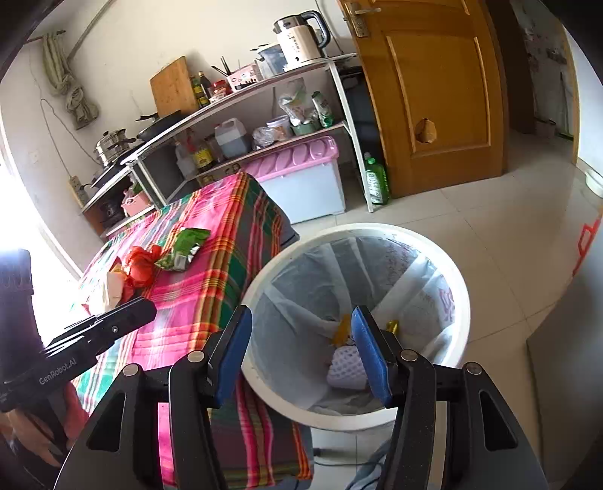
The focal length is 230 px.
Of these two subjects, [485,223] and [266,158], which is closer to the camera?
[485,223]

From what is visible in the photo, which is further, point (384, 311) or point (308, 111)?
point (308, 111)

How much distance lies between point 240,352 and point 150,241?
1.461 ft

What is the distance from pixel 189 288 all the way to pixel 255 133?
3.651 ft

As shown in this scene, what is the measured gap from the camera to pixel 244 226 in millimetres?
380

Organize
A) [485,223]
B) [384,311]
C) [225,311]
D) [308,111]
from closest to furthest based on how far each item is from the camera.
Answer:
[225,311], [384,311], [485,223], [308,111]

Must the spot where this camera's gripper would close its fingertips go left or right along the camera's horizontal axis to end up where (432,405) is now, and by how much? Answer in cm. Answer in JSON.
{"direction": "right", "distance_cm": 3.8}

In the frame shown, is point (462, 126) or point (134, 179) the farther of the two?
point (134, 179)

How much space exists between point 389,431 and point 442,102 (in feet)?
4.097

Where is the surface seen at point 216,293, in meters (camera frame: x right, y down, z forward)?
(-0.091, 0.044, 0.240)

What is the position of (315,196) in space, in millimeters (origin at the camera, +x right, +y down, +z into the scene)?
(72, -269, 1079)

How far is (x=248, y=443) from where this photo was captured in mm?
150

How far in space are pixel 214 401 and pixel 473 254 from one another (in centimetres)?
95.1

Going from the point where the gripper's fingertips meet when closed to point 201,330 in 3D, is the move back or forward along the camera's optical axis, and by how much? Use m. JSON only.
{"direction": "forward", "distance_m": 0.071}

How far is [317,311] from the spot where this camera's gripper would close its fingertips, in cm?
23.6

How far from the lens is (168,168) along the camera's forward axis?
114.5 cm

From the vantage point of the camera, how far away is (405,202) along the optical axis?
105.5 centimetres

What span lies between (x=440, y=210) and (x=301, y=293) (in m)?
0.929

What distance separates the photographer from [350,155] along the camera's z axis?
1282mm

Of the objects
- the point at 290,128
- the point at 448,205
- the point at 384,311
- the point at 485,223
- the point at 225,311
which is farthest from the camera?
the point at 290,128

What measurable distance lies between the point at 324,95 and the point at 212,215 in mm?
1083

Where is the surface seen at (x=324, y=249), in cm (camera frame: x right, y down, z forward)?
(3.4, -0.6, 31.7)

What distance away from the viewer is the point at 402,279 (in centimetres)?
28.1

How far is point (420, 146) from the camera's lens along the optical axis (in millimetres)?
900

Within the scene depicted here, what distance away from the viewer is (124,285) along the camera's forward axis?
28.3cm

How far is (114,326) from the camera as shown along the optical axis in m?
0.117

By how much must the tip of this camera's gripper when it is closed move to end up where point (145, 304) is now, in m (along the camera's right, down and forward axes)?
(-0.118, 0.002, 0.015)
